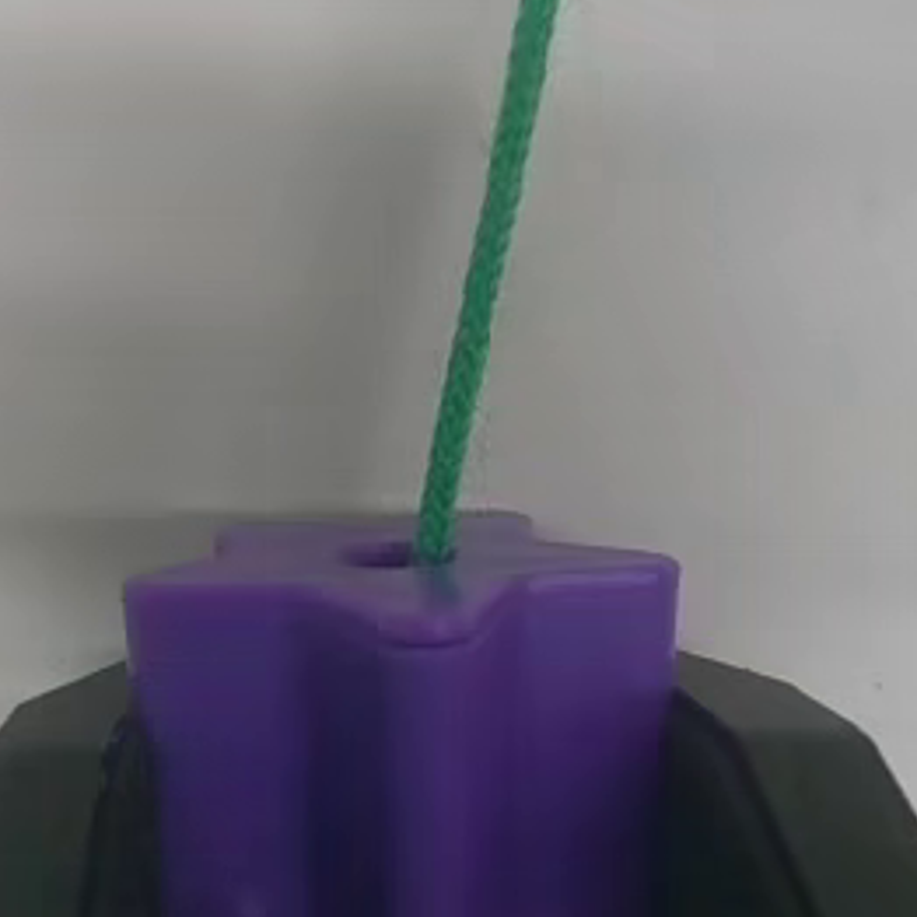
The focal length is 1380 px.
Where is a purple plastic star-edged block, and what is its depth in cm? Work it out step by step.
Location: (400, 750)
Endpoints: (162, 810), (649, 810)
Size in pixels = 649 − 162 = 487 px
True size ≈ 2.9 cm
Depth = focal length × true size ÷ size in pixels = 1380 × 2.9 ÷ 487 = 8.2 cm
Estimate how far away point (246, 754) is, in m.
0.083
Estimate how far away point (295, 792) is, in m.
0.084
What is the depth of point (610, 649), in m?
0.081
